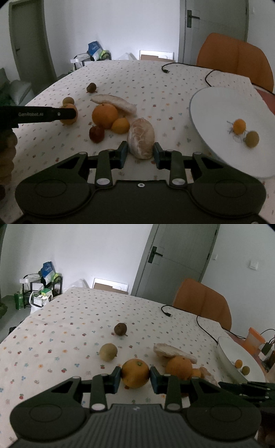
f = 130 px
**Tell me how far into the scene the peeled pomelo segment at pixel (141, 140) sits, measured from the camera.**
Approx. 130 mm

**What distance separates pixel (123, 44) from the camera?**
Approx. 1597 mm

**How far into the scene is pixel (56, 68), counting from the camera?**
Approx. 2144 mm

**the depth at pixel (116, 105)?**
Approx. 208 mm

**Given pixel (204, 113) and pixel (134, 25), return the one closer to the camera.**
Pixel (204, 113)

**Depth estimate for pixel (234, 36), please.**
Approx. 1002 mm

